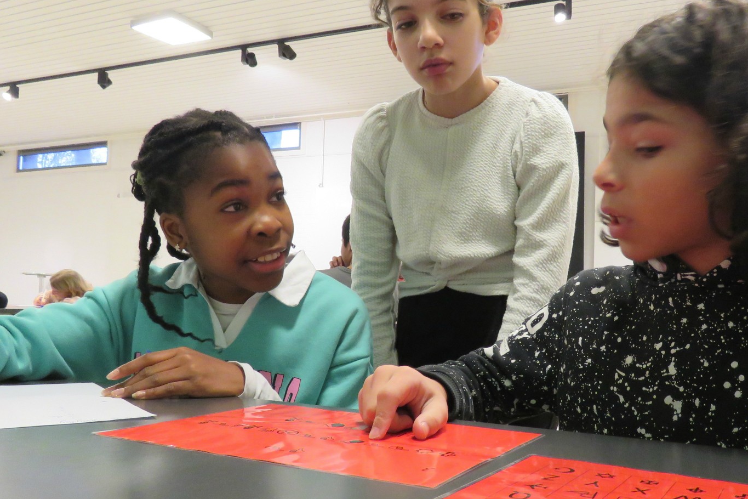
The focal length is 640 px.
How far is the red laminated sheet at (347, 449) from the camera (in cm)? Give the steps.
Edges: (101, 432), (537, 435)
Physical size ≈ 39.1 cm
Size in pixels = sqrt((537 - 101)^2 + (435 - 432)^2) = 436 px
Distance = focal length * physical size / size in pixels = 640 * 39.1 / 436 = 57.4 cm
